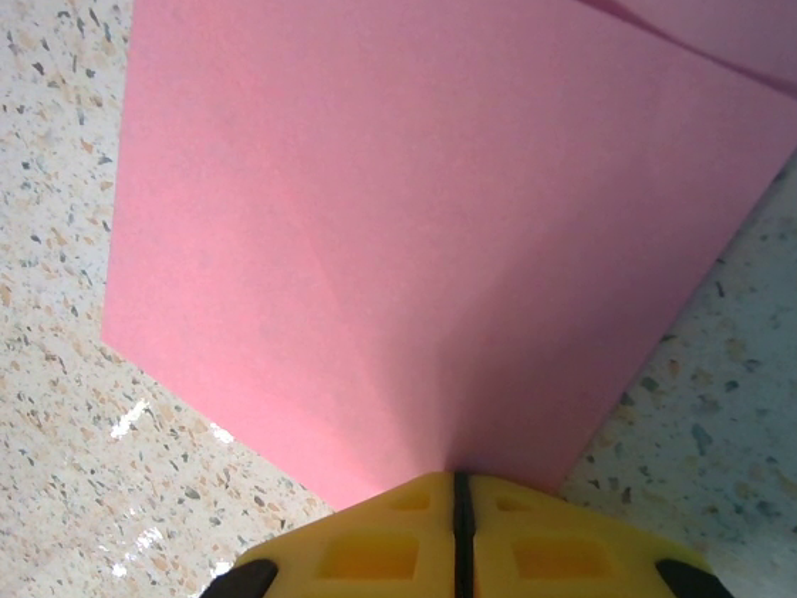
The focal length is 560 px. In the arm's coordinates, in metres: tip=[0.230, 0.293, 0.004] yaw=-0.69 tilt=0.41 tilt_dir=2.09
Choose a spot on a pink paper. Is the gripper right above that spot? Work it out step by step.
Pink paper: pixel (428, 193)
Going straight down, the gripper lands at: (465, 501)
Error right in the picture ≈ -0.004 m
Error up in the picture ≈ 0.051 m
Picture right, in the arm's axes = (cos(yaw), sin(yaw)) = (cos(-0.69), sin(-0.69)) = (0.771, -0.637)
Picture up, in the arm's axes = (-sin(yaw), cos(yaw)) = (0.637, 0.771)
Move = error right · picture right + error up · picture up = -0.004 · (0.771, -0.637) + 0.051 · (0.637, 0.771) = (0.029, 0.042) m
Target = tip + move = (0.230, 0.293) + (0.029, 0.042) = (0.259, 0.335) m
Length of the move = √(0.029² + 0.042²) = 0.051 m
Lined up (within 0.02 m)? 0.051 ≥ 0.02, so no
